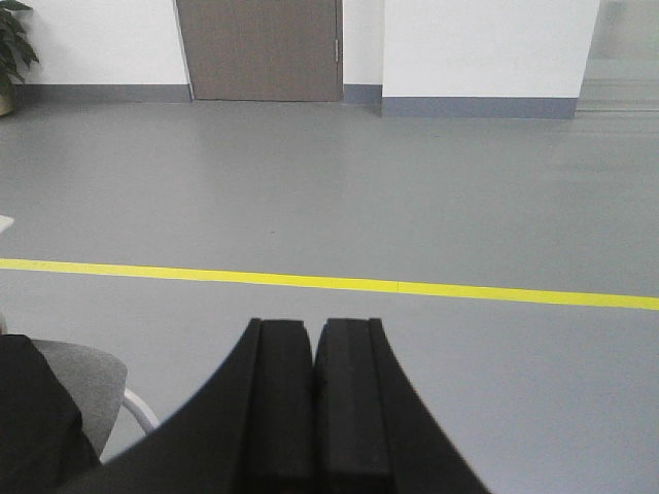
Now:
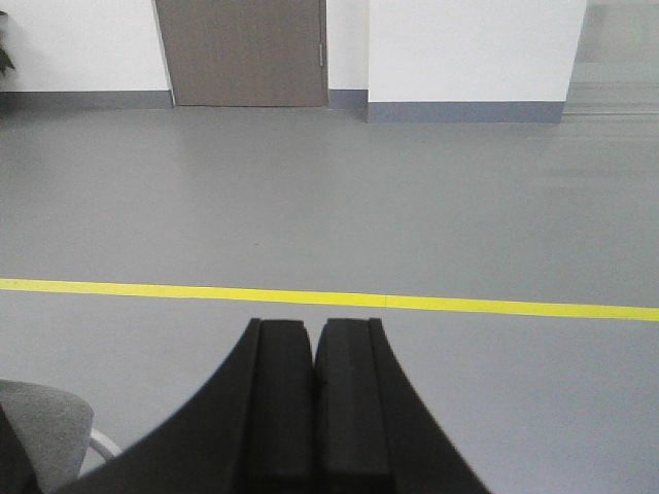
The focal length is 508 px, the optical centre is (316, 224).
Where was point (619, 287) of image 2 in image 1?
[625, 277]
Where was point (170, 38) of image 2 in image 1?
[190, 33]
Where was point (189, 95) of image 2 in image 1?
[207, 89]
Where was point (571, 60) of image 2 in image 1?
[585, 57]
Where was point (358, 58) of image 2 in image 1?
[373, 53]
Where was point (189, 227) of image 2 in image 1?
[208, 215]
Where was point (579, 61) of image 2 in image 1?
[593, 58]
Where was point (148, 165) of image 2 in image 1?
[168, 156]
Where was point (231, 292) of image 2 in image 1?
[248, 276]
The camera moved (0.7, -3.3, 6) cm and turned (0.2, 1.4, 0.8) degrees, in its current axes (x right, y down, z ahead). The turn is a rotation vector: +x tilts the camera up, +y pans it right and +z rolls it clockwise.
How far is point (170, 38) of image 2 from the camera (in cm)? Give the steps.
Same point in image 1: (190, 33)
Lens distortion: small
Corrected for the turn = (190, 33) rotated by (-0.2, -1.4, -0.8) degrees = (174, 36)
Shift in x = 174 − 170 = 4 px, too small to triangulate
Estimated depth ≈ 285.4 cm
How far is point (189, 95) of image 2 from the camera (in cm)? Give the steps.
Same point in image 1: (207, 89)
Lens distortion: small
Corrected for the turn = (207, 89) rotated by (-0.2, -1.4, -0.8) degrees = (192, 92)
Shift in x = 192 − 189 = 3 px, too small to triangulate
Estimated depth ≈ 301.8 cm
